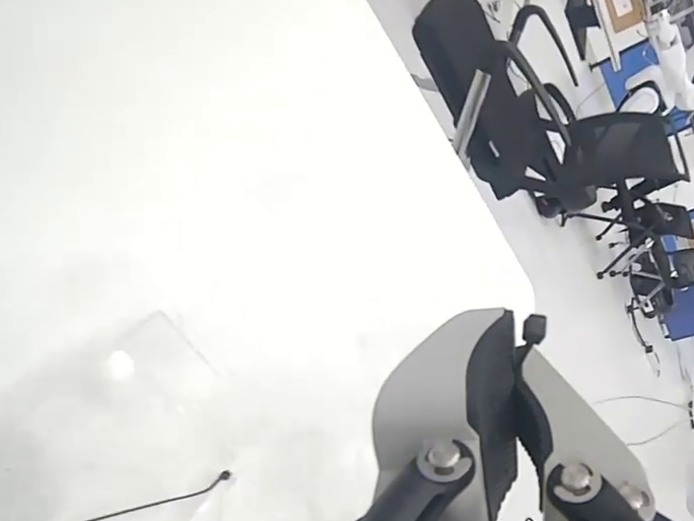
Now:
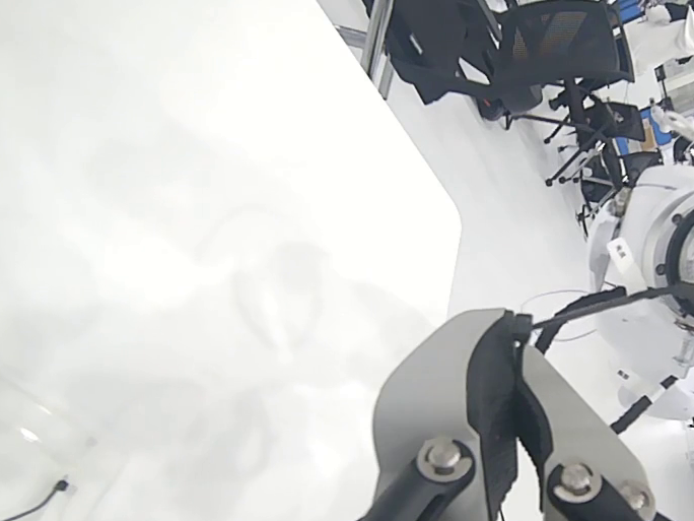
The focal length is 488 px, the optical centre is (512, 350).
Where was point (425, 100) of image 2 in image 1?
[498, 195]
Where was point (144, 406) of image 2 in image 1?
[287, 419]
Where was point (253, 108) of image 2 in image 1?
[381, 187]
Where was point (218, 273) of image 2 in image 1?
[348, 316]
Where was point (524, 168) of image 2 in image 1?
[577, 261]
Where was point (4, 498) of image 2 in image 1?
[180, 478]
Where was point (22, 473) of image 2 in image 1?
[193, 460]
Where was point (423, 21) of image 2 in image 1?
[501, 130]
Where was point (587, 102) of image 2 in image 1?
[638, 203]
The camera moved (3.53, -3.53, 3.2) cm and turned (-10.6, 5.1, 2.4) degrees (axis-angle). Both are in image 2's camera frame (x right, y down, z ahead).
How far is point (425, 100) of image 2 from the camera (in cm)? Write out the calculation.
Same point in image 1: (498, 195)
Lens distortion: small
Without the rotation = (498, 195) rotated by (10.6, -5.1, -2.4) degrees = (442, 88)
Disparity in x = 442 - 425 = 17 px
Pixels from centre = 442 - 512 = -70 px
Depth = (focal length · move right - pixels from centre · move ahead) / disparity = (488 · 3.53 - (-70) · 3.2) / 17 = (1722.64 - (-224)) / 17 = 1946.64 / 17 = 114.5 cm
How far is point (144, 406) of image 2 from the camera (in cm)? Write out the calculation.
Same point in image 1: (287, 419)
Lens distortion: too large to triangulate
Estimated depth ≈ 25.6 cm
